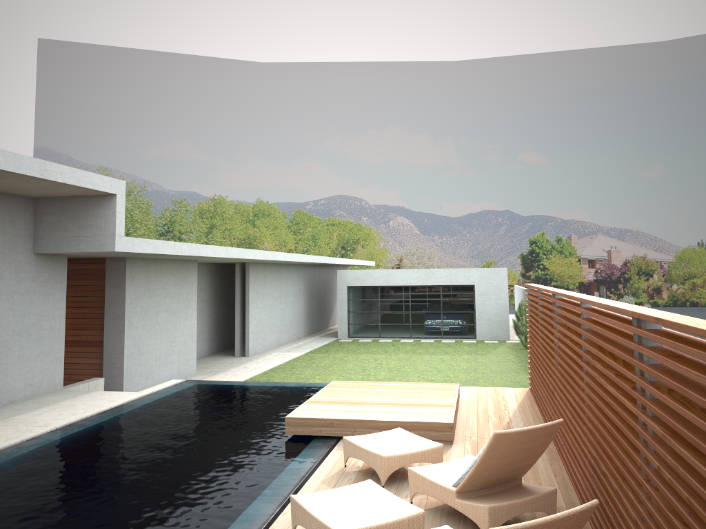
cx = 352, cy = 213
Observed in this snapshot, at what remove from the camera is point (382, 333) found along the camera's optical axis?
24590mm

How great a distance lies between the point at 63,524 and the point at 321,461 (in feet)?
8.42

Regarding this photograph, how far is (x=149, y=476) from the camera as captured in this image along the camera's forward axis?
19.6 feet

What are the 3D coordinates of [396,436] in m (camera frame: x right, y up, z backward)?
(0.44, -2.30, -6.28)

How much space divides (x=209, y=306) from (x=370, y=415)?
44.3ft

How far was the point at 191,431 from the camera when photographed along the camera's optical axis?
7.68m

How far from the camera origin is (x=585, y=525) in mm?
4676

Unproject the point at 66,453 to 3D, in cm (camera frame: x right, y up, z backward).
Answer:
(-320, -268, -680)

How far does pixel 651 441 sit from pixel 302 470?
4017 mm

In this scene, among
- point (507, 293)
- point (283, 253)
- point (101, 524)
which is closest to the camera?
point (101, 524)

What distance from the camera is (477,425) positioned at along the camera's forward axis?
25.5 ft

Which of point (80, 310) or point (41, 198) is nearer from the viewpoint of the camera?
point (41, 198)

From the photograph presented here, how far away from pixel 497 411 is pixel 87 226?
22.8 ft

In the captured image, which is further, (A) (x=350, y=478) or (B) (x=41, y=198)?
(B) (x=41, y=198)

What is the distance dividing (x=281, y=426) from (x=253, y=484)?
2164 mm

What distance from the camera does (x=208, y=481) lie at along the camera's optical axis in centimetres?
584

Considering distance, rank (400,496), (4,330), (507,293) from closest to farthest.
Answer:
1. (400,496)
2. (4,330)
3. (507,293)

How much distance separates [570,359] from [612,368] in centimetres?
165

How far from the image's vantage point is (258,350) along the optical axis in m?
20.0

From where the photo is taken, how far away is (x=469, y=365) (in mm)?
16960

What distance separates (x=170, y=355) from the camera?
14355 millimetres

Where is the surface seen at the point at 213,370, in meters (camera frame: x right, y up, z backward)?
(-3.75, -4.24, -16.38)

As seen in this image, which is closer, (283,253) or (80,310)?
(80,310)
